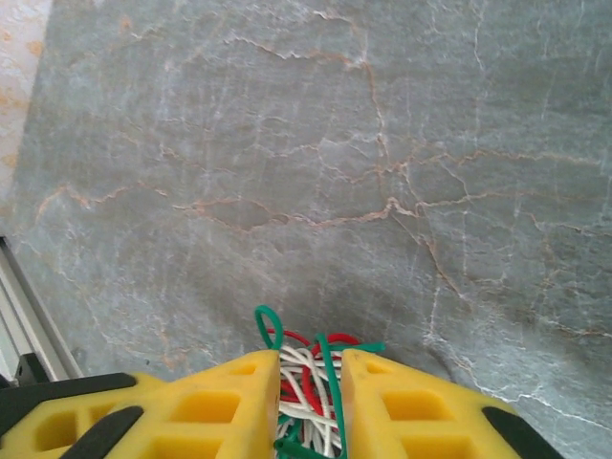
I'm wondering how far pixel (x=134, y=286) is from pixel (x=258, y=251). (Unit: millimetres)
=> Around 124 mm, point to point.
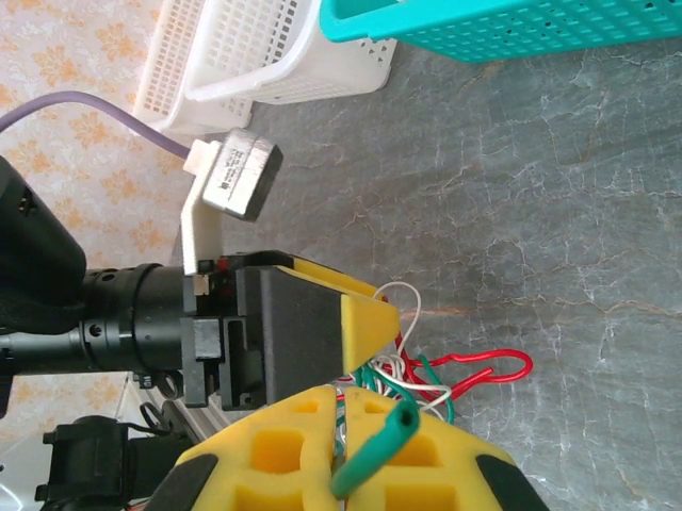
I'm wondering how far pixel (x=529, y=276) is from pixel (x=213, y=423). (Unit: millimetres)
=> Around 387 mm, point to point.
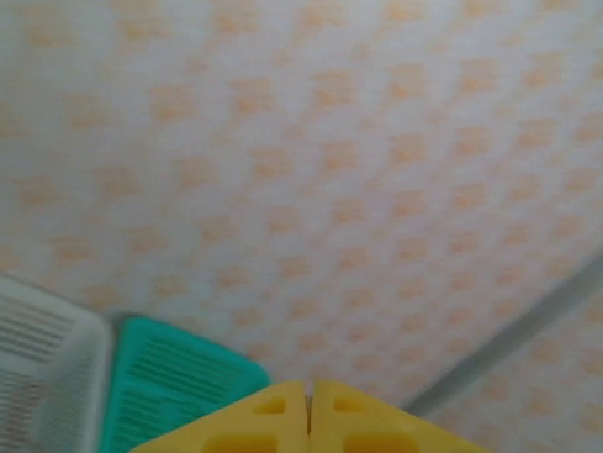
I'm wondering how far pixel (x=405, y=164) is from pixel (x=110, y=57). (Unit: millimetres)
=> Around 391 mm, point to point.
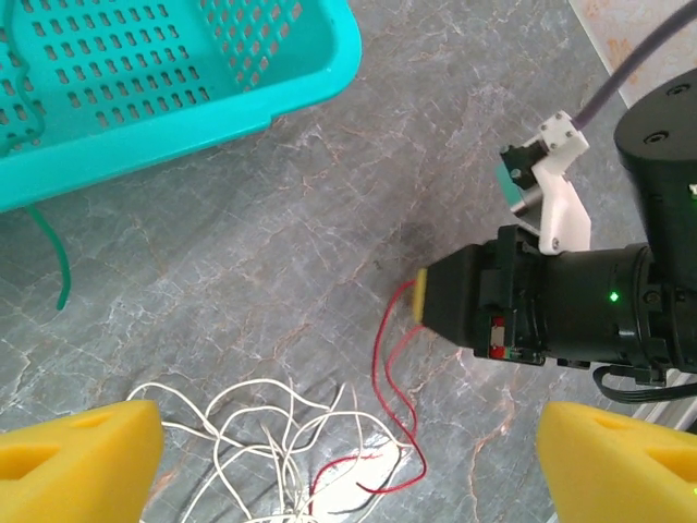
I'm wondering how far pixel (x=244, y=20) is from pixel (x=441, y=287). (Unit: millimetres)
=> Around 192 mm, point to point.
